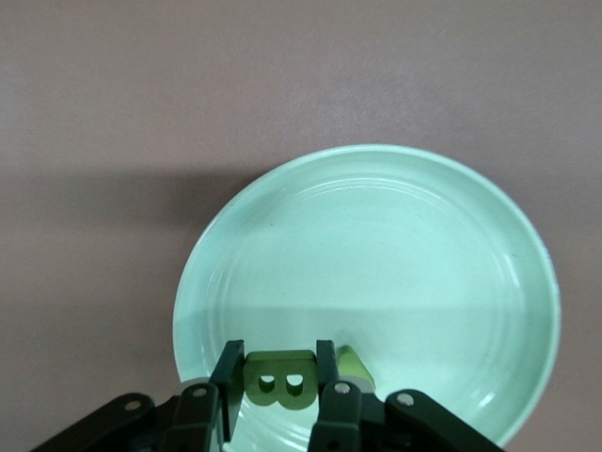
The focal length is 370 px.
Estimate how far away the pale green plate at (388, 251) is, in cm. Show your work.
True size ~ 18.3 cm
Edges: (197, 244), (559, 317)
Apparent size = sqrt((559 - 197)**2 + (317 - 244)**2) = 369 px
Depth = focal length * true size / apparent size = 370 * 18.3 / 369 = 18.3 cm
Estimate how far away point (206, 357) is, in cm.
19.7
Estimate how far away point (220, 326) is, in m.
0.202
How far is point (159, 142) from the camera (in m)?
0.188
